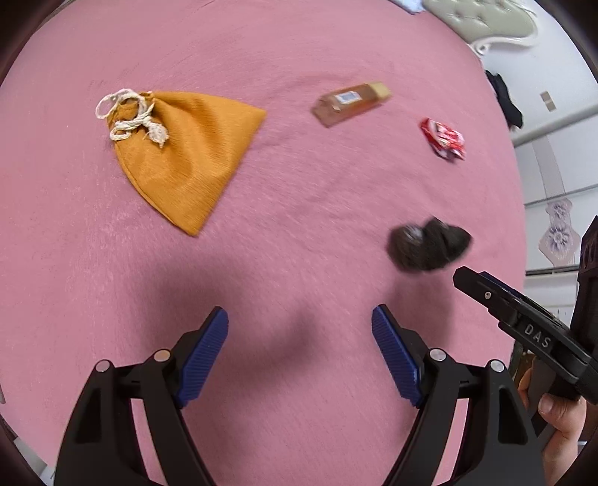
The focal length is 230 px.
**Which object has the greater depth, the point at (422,286) or the point at (262,160)?**
the point at (422,286)

**what is distance of the sock at (428,248) to the camera
[cm]**
19 cm

**Find the distance between the point at (193,296) and the camera. [cm]**
15 cm

**please estimate depth for the pouch at (183,153)
[cm]**
13 cm

**Measure the straight-line distance from the bottle at (351,102) to the pouch at (183,153). [cm]**
16 cm

**What is the depth value of the bottle at (351,102) in cm?**
19 cm

**Camera-to-point at (445,79) range in cm?**
35 cm

**Check if the point at (181,151) is closer to camera than the point at (398,104).**
yes

